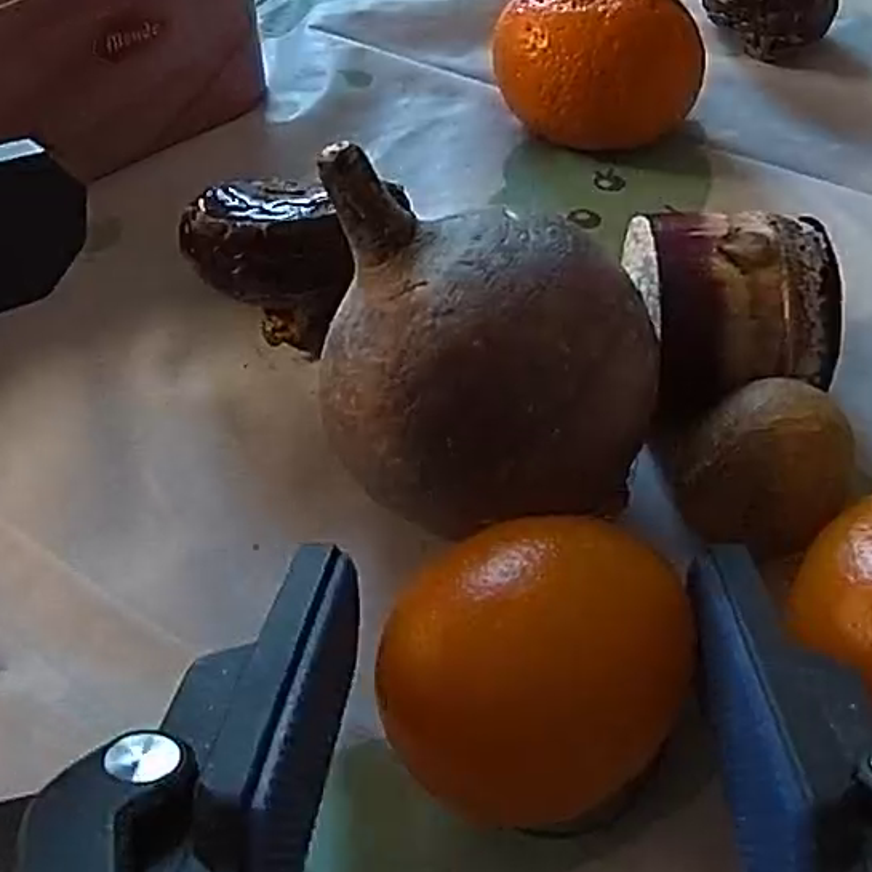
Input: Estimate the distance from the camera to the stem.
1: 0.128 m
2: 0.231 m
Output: 1: 0.128 m
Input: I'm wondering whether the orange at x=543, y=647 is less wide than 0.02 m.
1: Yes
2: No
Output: 2: No
